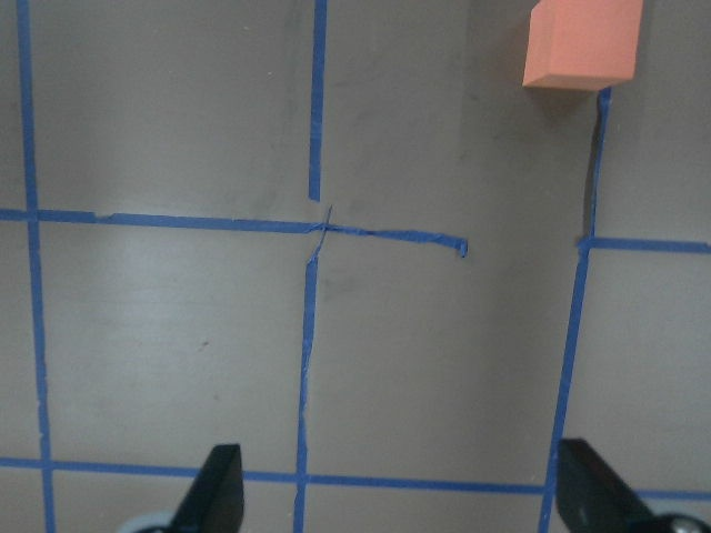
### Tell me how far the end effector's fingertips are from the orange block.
about 33.4 cm

